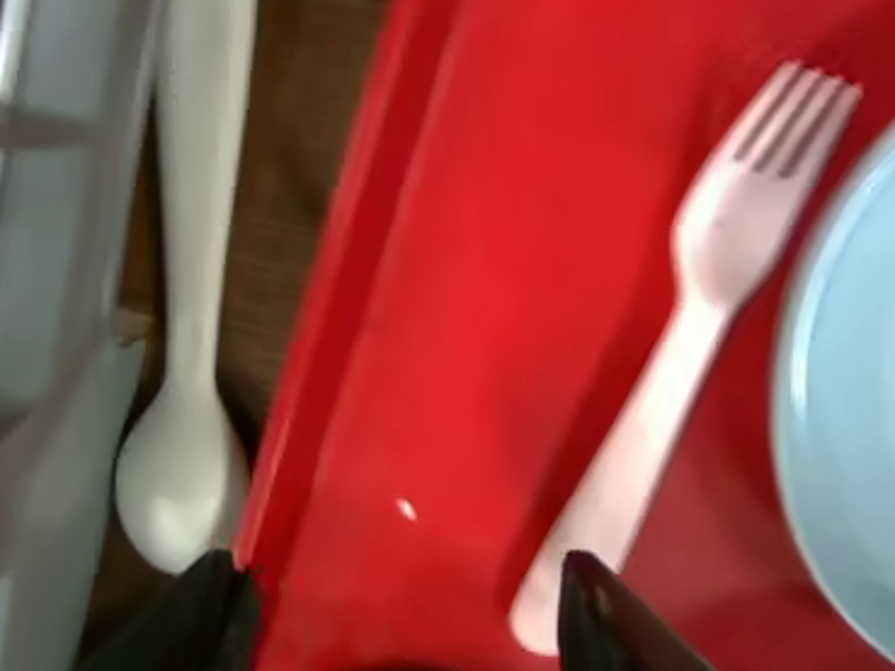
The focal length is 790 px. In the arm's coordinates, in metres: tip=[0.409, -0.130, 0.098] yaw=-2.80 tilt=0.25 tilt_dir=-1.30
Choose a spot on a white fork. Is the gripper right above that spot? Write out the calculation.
White fork: at (694, 337)
Where the gripper would land: (396, 359)
Error right in the image ≈ 0.073 m
Error up in the image ≈ 0.008 m
Image right, in the arm's axes = (cos(yaw), sin(yaw)) = (cos(-2.80), sin(-2.80)) = (-0.942, -0.335)
Image up, in the arm's axes = (-sin(yaw), cos(yaw)) = (0.335, -0.942)
Move = error right * image right + error up * image up = 0.073 * (-0.942, -0.335) + 0.008 * (0.335, -0.942) = (-0.066, -0.032) m
Goal = tip + move = (0.409, -0.130) + (-0.066, -0.032) = (0.343, -0.162) m
Distance to move = sqrt((-0.066)^2 + (-0.032)^2) = 0.073 m
Lined up (within 0.02 m)? 0.073 >= 0.02, so no
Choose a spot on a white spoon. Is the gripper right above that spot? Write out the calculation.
White spoon: at (192, 313)
Where the gripper would land: (396, 359)
Error right in the image ≈ -0.050 m
Error up in the image ≈ 0.011 m
Image right, in the arm's axes = (cos(yaw), sin(yaw)) = (cos(-2.80), sin(-2.80)) = (-0.942, -0.335)
Image up, in the arm's axes = (-sin(yaw), cos(yaw)) = (0.335, -0.942)
Move = error right * image right + error up * image up = -0.050 * (-0.942, -0.335) + 0.011 * (0.335, -0.942) = (0.051, 0.006) m
Goal = tip + move = (0.409, -0.130) + (0.051, 0.006) = (0.460, -0.124) m
Distance to move = sqrt(0.051^2 + 0.006^2) = 0.051 m
Lined up (within 0.02 m)? 0.051 >= 0.02, so no
